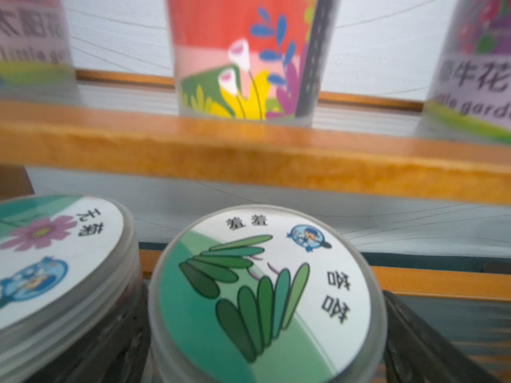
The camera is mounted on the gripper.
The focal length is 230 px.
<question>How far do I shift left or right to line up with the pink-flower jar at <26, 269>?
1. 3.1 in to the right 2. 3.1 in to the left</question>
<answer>2. 3.1 in to the left</answer>
